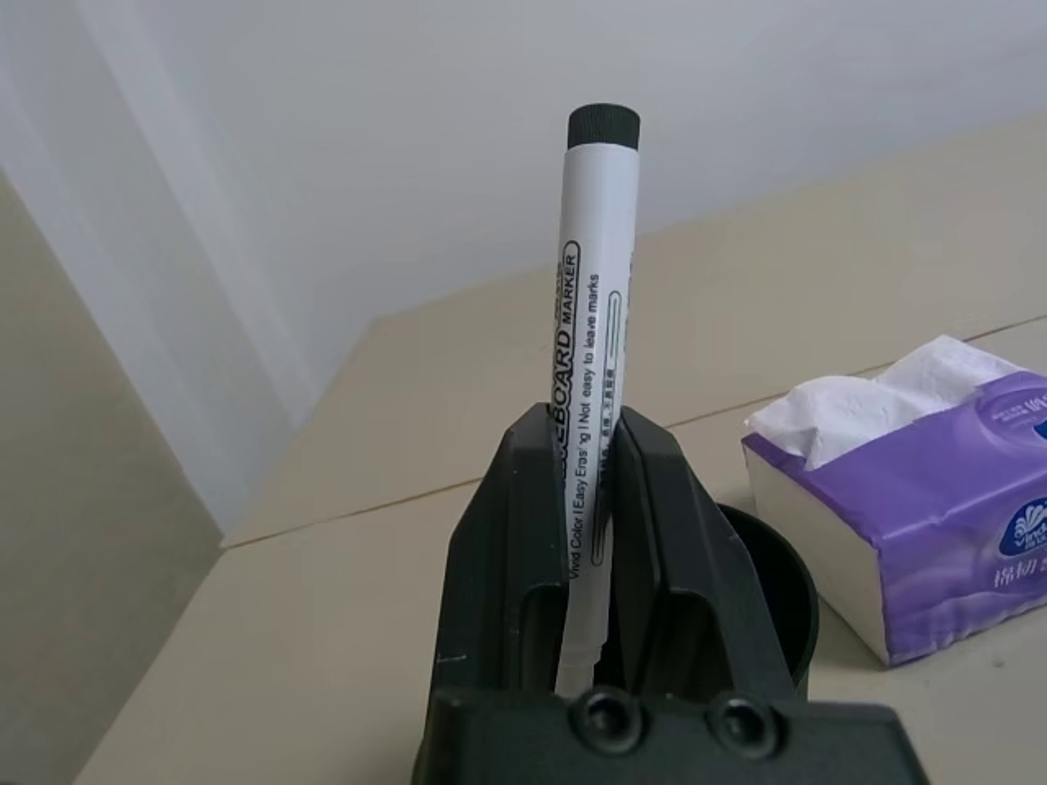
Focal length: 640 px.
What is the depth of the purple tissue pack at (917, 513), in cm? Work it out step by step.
Physical size: about 7.7 cm
Opposite edges: (898, 430), (949, 645)
Size in the image = sqrt((949 - 898)^2 + (645 - 430)^2) = 221 px
Distance from the camera = focal length * physical size / size in the image = 640 * 7.7 / 221 = 22.3 cm
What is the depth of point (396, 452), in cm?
50.1
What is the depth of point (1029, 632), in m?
0.222
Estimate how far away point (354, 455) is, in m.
0.525
